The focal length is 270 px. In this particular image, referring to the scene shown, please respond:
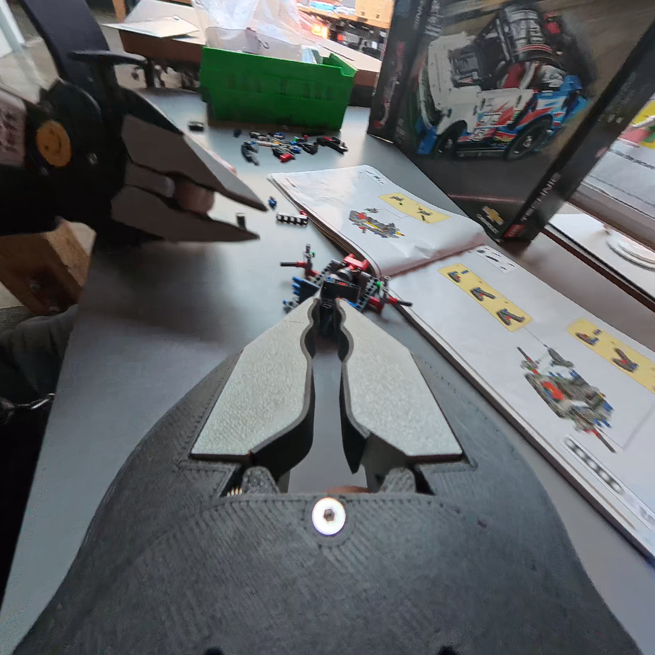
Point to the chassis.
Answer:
(340, 280)

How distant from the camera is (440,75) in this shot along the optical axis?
1.483ft

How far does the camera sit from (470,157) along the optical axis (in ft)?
1.35

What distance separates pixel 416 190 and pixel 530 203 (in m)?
0.17

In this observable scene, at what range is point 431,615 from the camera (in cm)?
3.9

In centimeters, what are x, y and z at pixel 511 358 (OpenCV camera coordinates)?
(16.0, 2.7, 24.0)

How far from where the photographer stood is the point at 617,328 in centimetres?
29.2

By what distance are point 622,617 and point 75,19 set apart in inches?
78.12

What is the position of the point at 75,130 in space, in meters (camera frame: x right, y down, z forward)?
(-0.160, -0.125, 0.174)

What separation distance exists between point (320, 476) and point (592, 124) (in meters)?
0.42

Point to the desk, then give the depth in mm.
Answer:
[159,319], 222 mm

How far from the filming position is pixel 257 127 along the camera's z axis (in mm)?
550

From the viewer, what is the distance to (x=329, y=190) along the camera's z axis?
0.41m

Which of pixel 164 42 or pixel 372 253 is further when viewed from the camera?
pixel 164 42

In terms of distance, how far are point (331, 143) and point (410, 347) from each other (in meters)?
0.47

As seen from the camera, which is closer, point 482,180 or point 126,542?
point 126,542

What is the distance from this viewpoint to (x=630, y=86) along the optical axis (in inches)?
10.07

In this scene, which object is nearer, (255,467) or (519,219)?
(255,467)

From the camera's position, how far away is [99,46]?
116.9 cm
